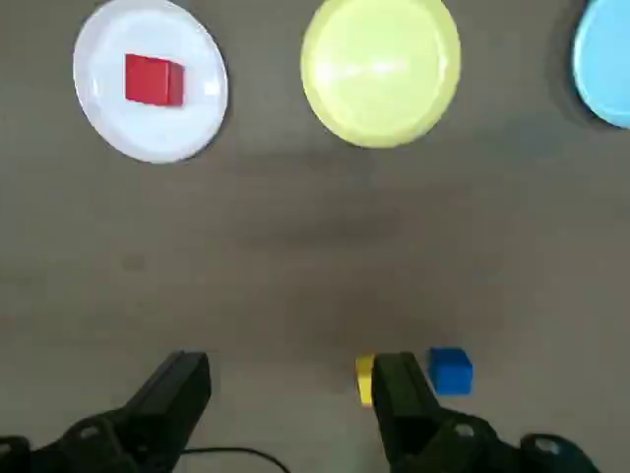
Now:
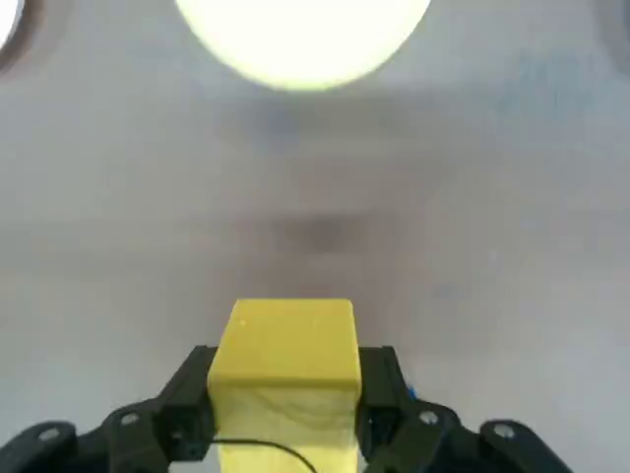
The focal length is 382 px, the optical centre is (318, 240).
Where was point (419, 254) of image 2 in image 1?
[460, 247]
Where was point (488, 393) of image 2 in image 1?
[520, 350]
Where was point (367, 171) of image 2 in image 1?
[422, 195]
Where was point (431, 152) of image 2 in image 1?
[462, 180]
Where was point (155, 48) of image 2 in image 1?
[293, 133]
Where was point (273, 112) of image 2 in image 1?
[363, 164]
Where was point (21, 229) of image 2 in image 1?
[199, 249]
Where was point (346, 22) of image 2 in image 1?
[406, 110]
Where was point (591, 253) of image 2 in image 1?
[577, 238]
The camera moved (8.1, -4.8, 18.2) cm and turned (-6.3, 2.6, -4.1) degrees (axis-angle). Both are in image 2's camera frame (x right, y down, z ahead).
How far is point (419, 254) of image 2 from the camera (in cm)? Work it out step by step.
In image 1: (460, 247)
Lens distortion: small
Corrected for the turn = (460, 247) rotated by (6.3, -2.6, 4.1) degrees = (442, 215)
Shift in y = 215 - 254 = -39 px
Pixels from centre = 215 - 240 = -25 px
Depth = (focal length * move down - pixels from centre * move ahead) / shift = (382 * (-4.8) - (-25) * 18.2) / (-39) = (-1833.6 - (-455)) / (-39) = -1378.6 / (-39) = 35.3 cm
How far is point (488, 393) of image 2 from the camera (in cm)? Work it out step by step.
In image 1: (520, 350)
Lens distortion: small
Corrected for the turn = (520, 350) rotated by (6.3, -2.6, 4.1) degrees = (487, 317)
Shift in y = 317 - 393 = -76 px
Pixels from centre = 317 - 240 = 77 px
Depth = (focal length * move down - pixels from centre * move ahead) / shift = (382 * (-4.8) - 77 * 18.2) / (-76) = (-1833.6 - 1401.4) / (-76) = -3235 / (-76) = 42.6 cm
